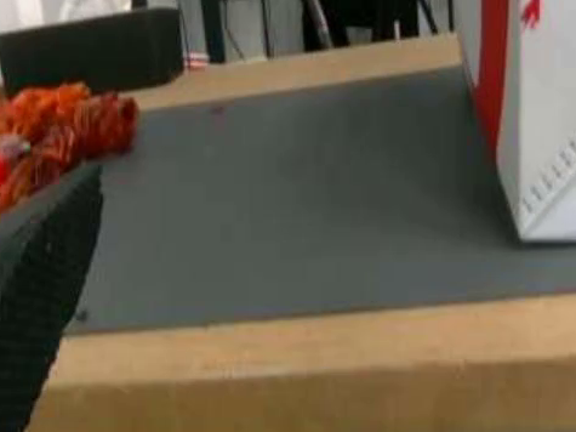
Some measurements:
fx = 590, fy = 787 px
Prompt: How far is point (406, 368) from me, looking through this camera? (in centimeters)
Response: 18.6 cm

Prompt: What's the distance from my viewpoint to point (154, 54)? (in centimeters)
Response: 76.6 cm

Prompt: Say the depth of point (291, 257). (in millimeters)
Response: 265 mm

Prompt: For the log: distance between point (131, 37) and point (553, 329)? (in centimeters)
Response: 67.3 cm

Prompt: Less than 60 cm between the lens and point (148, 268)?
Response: yes

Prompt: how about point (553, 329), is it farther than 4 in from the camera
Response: yes

